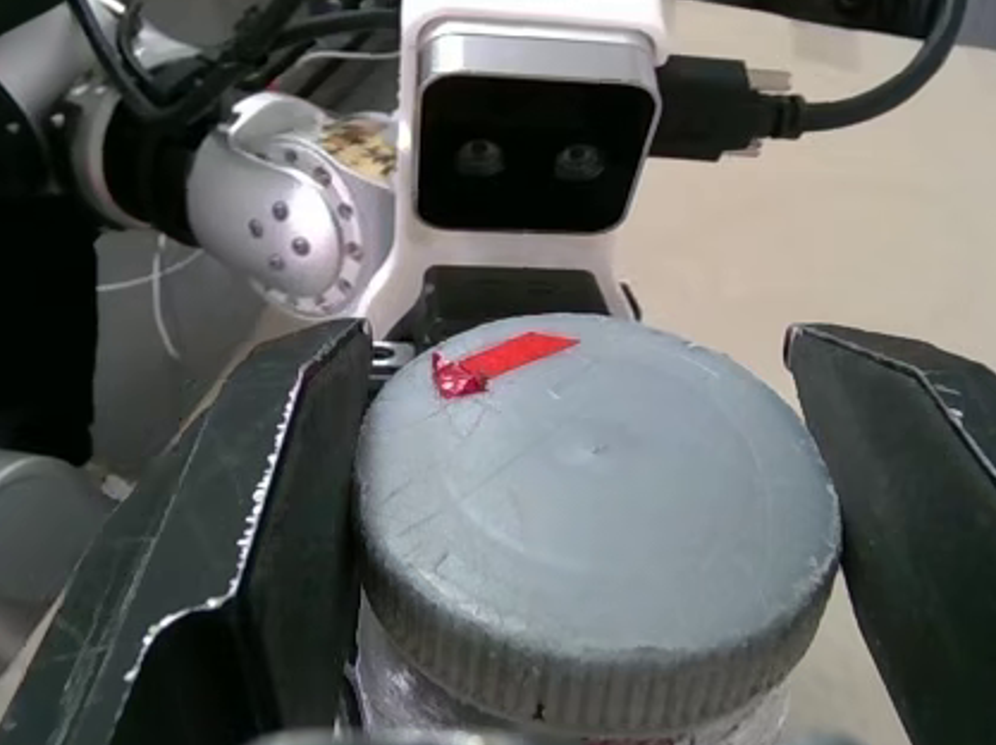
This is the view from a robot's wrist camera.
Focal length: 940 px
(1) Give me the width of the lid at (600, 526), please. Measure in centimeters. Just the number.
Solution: 4
